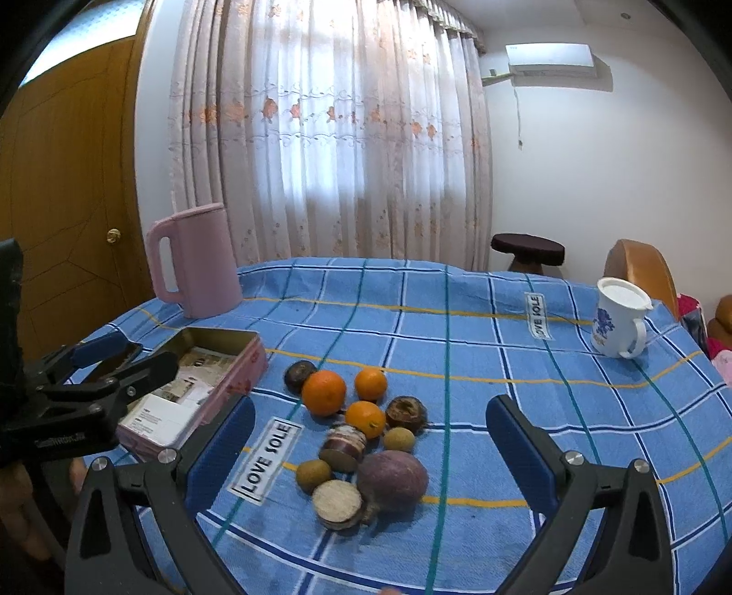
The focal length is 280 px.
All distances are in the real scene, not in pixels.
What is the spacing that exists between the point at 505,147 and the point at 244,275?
2481 mm

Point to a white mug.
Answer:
[617,321]

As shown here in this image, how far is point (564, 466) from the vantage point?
0.057 metres

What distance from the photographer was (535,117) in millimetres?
1659

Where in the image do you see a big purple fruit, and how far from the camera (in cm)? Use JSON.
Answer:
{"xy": [393, 476], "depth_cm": 15.8}

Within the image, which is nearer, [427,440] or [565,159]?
[427,440]

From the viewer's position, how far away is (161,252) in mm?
894

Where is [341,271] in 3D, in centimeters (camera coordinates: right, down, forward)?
(-5.2, -8.3, 53.0)

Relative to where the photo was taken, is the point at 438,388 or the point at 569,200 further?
the point at 569,200

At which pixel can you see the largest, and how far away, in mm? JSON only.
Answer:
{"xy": [324, 393], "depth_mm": 252}

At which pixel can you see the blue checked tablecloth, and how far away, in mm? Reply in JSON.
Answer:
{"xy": [457, 321], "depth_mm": 426}

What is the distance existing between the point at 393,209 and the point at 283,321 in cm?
131.7

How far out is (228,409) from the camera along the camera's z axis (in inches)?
3.47

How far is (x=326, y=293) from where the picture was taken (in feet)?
1.706

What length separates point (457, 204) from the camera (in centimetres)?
197.4

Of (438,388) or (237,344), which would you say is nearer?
(438,388)

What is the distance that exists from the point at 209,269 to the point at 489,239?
242.9 centimetres

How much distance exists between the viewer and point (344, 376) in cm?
32.4

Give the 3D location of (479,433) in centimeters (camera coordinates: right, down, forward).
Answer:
(10.3, 11.0, 23.1)

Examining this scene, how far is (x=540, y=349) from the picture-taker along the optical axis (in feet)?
1.133

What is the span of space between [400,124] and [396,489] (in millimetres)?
1742
